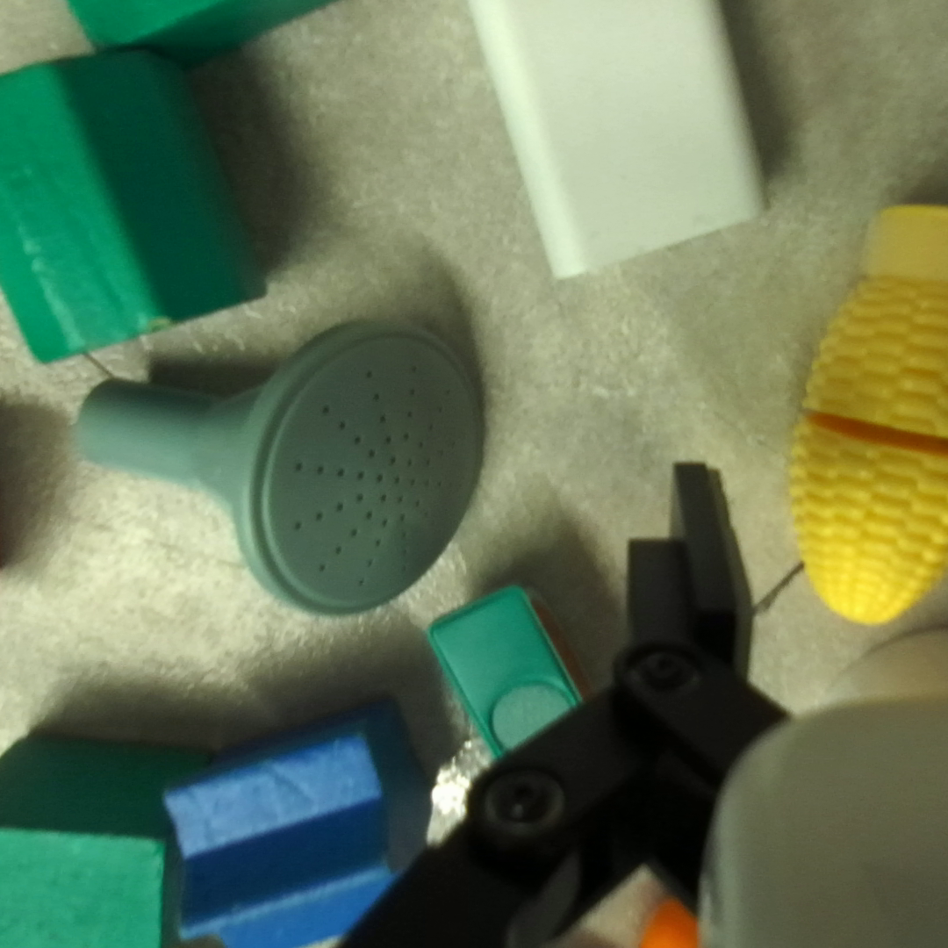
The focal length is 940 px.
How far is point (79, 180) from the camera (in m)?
0.140
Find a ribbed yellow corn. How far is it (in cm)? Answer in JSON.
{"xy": [906, 414], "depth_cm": 16.0}
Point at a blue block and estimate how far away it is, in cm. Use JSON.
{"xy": [300, 827], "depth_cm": 17.8}
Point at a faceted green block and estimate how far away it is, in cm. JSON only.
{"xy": [96, 201], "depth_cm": 14.1}
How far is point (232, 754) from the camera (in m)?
0.195
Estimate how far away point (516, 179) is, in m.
0.180
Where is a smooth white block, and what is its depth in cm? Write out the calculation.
Position in the image: (622, 124)
Edges: (511, 141), (734, 72)
Apparent size = √((734 − 511)² + (141 − 72)²) = 233 px
Real size ≈ 3.9 cm
Depth = focal length × real size / apparent size = 940 × 3.9 / 233 = 15.7 cm
